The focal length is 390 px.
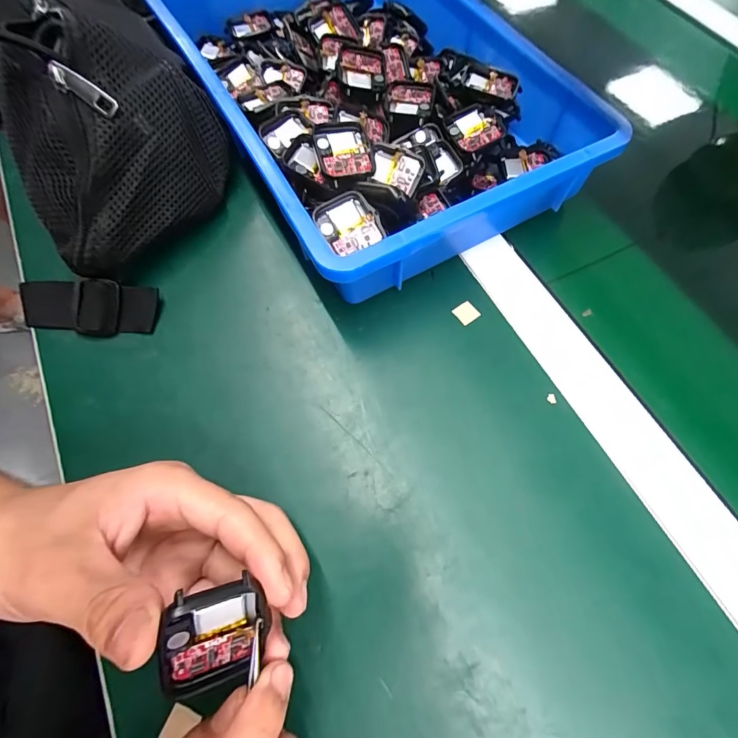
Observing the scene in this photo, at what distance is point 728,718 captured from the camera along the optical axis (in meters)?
0.181

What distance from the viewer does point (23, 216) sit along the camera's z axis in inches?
14.41

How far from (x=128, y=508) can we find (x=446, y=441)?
0.168 meters

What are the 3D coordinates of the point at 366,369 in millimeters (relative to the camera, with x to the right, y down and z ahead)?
(1, -1, 271)

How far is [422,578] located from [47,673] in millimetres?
288

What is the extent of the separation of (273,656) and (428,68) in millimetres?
422

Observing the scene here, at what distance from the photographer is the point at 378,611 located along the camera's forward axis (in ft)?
0.708

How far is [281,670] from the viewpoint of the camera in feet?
0.551

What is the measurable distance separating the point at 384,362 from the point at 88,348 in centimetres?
20.4

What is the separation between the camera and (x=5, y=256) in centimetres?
129.2

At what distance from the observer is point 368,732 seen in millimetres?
194

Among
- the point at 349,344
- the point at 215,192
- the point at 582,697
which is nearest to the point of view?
the point at 582,697

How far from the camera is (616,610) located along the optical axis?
20.2 cm

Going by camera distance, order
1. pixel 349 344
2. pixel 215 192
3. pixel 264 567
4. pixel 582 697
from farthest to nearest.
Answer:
pixel 215 192 > pixel 349 344 > pixel 582 697 > pixel 264 567

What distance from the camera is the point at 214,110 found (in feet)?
0.985

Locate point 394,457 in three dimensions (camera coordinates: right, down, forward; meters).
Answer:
(0.018, 0.055, 0.245)

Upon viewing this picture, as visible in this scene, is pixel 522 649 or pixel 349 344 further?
pixel 349 344

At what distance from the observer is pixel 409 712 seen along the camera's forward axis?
196 millimetres

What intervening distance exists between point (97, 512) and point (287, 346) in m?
0.138

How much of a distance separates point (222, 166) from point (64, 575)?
11.42 inches

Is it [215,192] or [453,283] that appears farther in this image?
[215,192]

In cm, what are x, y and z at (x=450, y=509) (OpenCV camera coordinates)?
(5.0, 8.3, 23.1)

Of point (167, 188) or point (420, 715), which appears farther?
point (167, 188)
